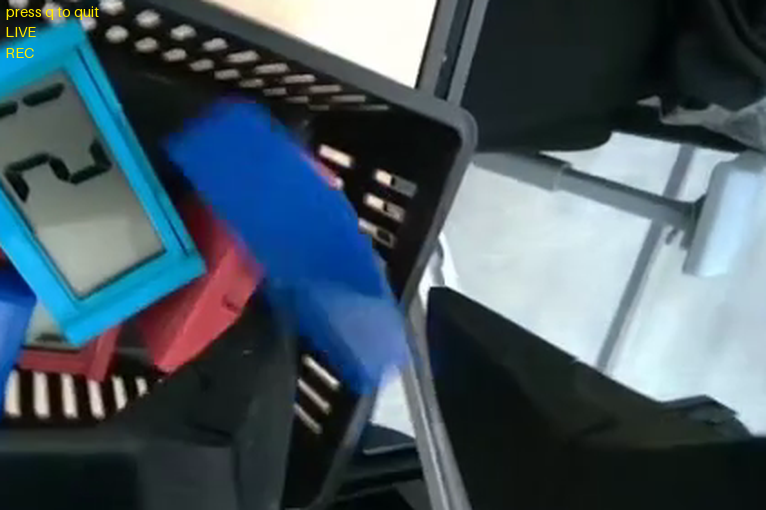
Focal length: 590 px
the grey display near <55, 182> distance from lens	11 centimetres
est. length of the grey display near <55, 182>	4 centimetres
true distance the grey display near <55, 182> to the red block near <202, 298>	4 centimetres
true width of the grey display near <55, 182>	2 centimetres
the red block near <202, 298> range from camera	13 centimetres
